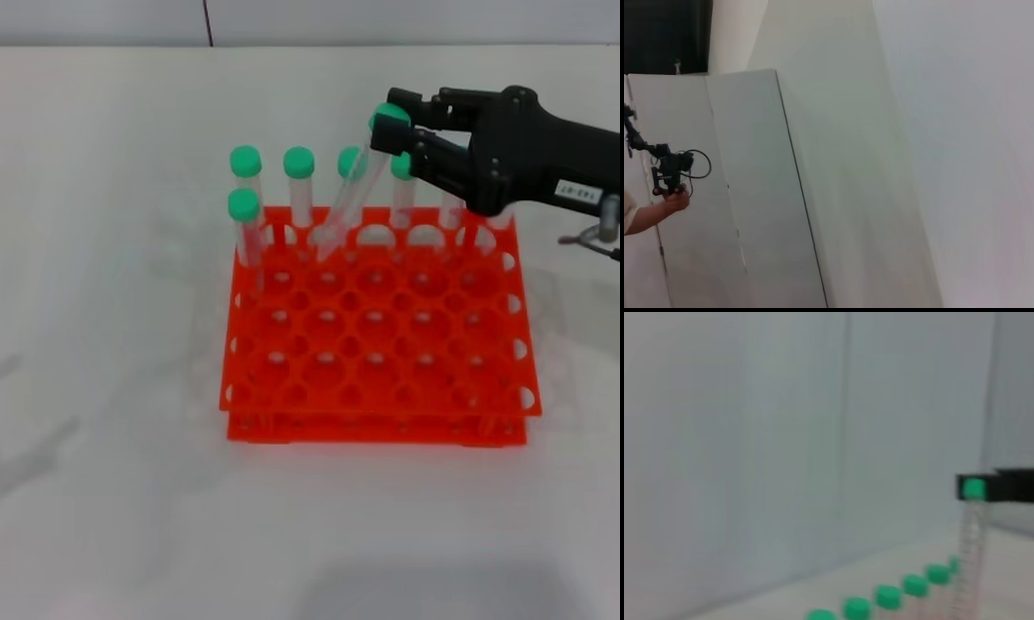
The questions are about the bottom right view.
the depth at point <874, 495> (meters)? Its depth is about 0.851 meters.
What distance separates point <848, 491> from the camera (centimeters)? About 80.6 centimeters.
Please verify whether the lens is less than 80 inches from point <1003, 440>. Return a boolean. true
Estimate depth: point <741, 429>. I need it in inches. I'd estimate 25.6 inches.
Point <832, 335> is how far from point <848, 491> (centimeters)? It comes to 21.0 centimeters.
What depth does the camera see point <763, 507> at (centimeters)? Estimated at 69.8 centimeters.
